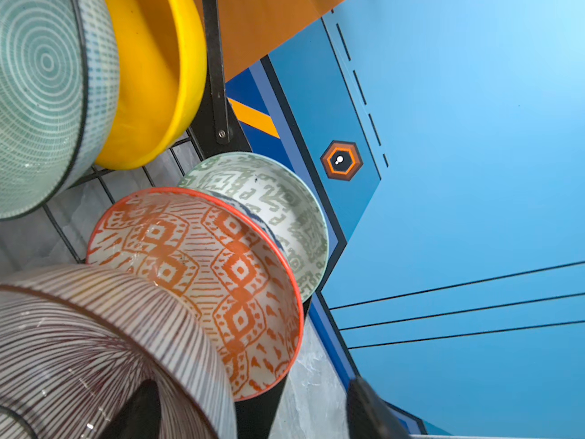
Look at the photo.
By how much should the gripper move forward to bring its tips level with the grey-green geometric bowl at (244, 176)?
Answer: ~6.5 inches
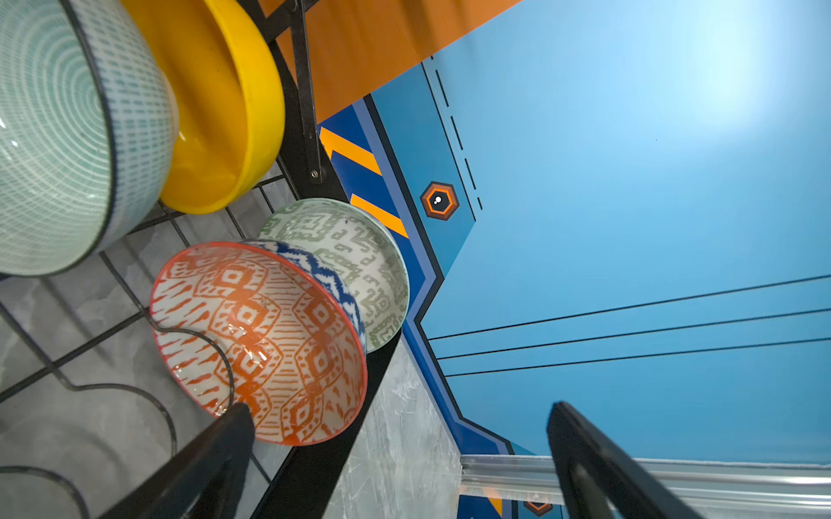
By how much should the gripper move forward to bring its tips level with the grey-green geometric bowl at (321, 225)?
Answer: ~6.3 inches
